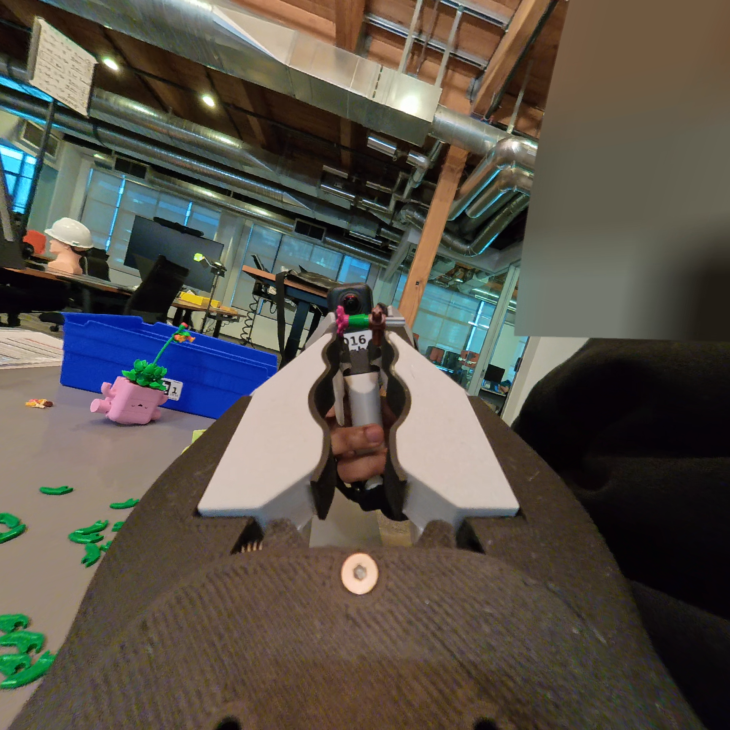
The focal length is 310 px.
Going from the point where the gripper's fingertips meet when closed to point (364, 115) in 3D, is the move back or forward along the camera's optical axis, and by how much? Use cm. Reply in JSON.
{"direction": "forward", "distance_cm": 233.5}

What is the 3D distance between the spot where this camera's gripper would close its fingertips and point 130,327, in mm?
628

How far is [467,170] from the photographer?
10.810ft

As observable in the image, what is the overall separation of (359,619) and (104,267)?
180.38 inches

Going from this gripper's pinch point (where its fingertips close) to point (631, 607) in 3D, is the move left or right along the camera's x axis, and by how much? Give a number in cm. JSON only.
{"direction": "right", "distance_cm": 4.3}

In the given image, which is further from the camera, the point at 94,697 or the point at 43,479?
the point at 43,479

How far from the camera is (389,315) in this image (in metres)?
0.15

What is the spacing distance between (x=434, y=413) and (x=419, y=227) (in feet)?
14.85

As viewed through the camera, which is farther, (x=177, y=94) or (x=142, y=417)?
(x=177, y=94)

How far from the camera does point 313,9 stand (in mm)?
2642

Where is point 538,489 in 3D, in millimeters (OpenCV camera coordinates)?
(38, 27, 68)

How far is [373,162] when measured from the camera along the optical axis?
404.5cm

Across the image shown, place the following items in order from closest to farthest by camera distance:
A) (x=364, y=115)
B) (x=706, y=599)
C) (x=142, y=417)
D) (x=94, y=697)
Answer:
1. (x=94, y=697)
2. (x=706, y=599)
3. (x=142, y=417)
4. (x=364, y=115)

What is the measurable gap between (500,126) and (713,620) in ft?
11.95

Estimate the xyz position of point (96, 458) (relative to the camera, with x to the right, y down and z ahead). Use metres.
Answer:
(-0.262, 0.091, 0.298)

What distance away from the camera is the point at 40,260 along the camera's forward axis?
10.124 feet

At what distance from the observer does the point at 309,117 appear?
148.91 inches

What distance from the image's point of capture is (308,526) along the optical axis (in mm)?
279

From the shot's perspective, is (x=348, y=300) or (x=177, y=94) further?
(x=177, y=94)

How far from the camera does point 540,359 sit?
2.94m

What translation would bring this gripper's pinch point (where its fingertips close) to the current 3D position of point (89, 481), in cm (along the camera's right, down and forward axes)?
(-23.8, 11.5, 11.2)

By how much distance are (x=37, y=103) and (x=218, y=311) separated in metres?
4.50

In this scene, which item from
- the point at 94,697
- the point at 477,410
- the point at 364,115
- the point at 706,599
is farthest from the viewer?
the point at 364,115

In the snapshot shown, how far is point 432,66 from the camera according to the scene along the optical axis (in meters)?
2.76

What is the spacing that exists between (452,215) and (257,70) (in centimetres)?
207.6

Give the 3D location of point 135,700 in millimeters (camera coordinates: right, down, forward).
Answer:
(-29, 42, 38)

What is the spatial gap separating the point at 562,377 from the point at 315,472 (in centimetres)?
28.0
